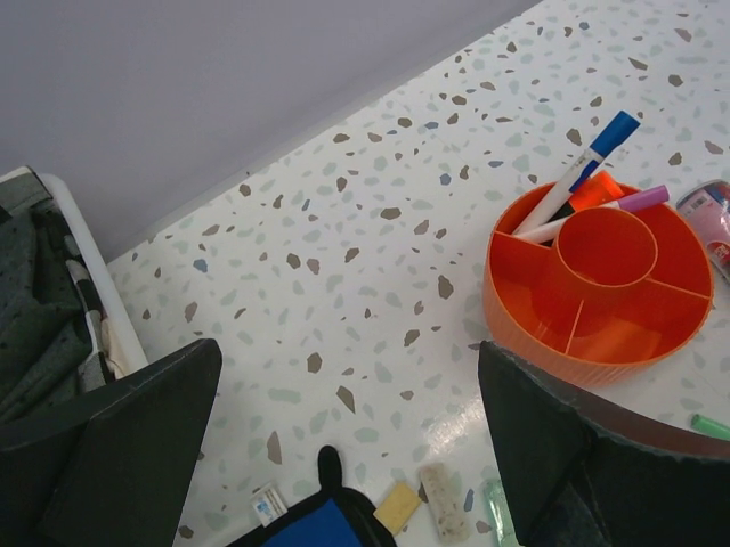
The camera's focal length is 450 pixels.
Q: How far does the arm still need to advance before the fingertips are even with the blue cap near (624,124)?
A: 202 millimetres.
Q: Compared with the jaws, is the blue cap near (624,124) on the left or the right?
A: Right, as far as I can tell.
